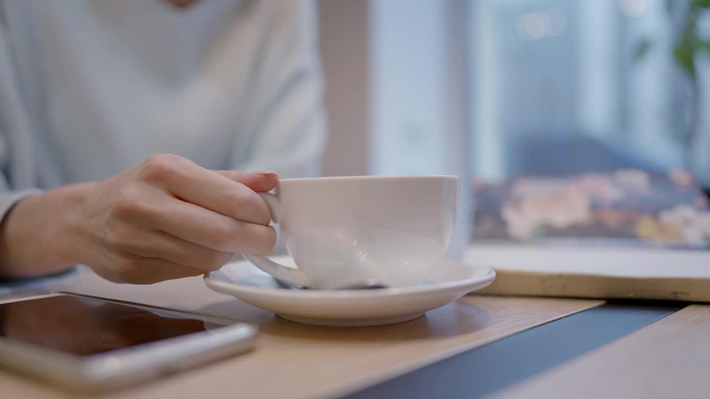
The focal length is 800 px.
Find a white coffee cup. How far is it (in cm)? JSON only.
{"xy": [361, 229], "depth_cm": 43.3}
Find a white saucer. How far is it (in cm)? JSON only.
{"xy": [349, 301], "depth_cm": 37.5}
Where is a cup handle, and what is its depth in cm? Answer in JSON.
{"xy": [270, 264], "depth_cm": 46.6}
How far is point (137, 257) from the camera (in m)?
0.465
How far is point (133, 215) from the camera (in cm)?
44.2
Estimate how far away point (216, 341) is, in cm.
35.0
